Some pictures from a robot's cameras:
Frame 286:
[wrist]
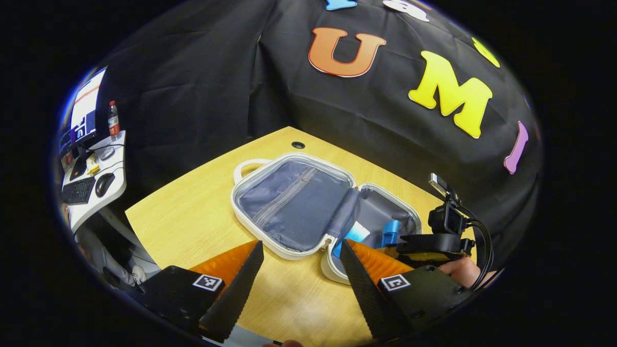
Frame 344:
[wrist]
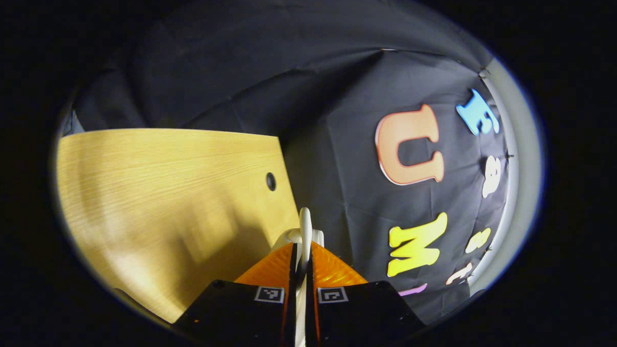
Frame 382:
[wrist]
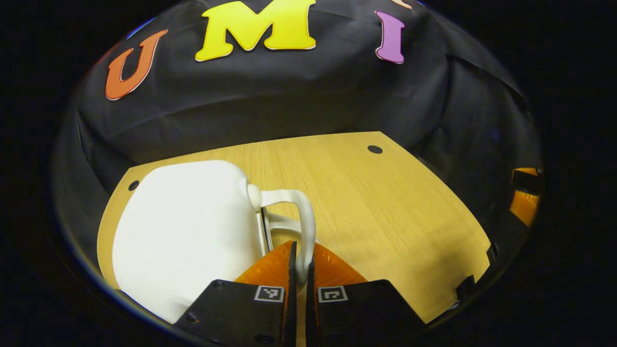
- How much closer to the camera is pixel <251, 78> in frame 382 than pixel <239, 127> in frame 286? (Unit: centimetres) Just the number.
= 41.5
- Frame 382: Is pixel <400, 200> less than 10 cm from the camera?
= no
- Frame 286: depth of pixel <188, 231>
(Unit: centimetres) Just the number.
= 23.0
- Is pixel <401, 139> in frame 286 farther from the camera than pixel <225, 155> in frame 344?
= yes
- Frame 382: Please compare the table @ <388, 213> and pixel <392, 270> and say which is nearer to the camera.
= pixel <392, 270>
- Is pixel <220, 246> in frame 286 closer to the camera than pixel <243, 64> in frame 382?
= yes
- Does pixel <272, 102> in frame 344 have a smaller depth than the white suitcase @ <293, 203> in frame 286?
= no
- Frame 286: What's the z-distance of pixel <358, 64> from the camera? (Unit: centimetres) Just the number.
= 45.0
